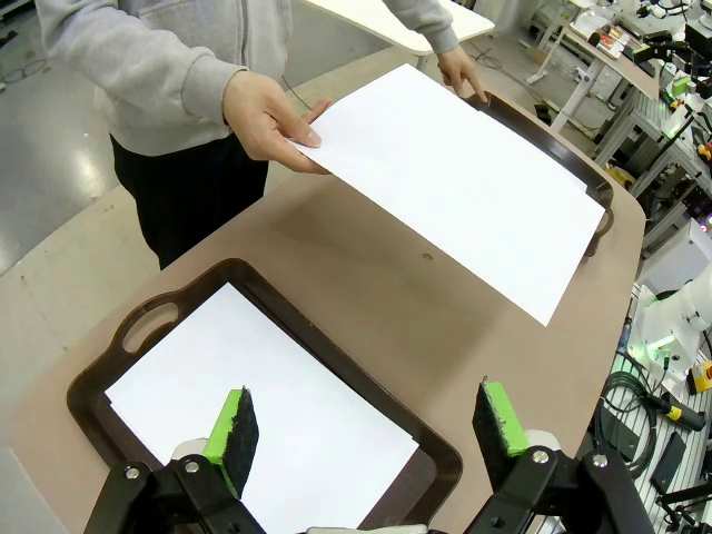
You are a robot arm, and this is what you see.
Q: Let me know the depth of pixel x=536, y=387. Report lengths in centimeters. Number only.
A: 51.6
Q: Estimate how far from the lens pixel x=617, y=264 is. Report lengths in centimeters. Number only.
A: 69.0
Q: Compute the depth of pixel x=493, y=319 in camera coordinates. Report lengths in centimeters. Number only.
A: 55.9
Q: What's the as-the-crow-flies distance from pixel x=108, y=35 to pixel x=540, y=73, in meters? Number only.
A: 3.465
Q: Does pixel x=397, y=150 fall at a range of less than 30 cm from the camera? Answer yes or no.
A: no
